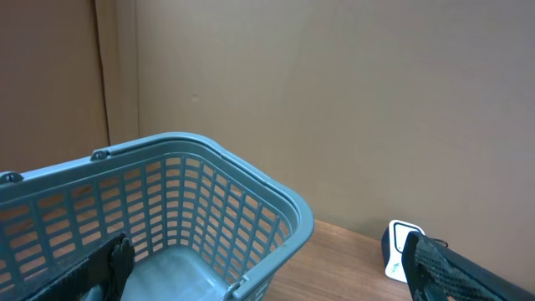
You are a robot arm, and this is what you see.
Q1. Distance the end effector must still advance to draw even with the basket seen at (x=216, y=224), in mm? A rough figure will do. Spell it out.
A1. Three hundred thirty-one millimetres

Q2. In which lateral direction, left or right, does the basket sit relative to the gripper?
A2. Left

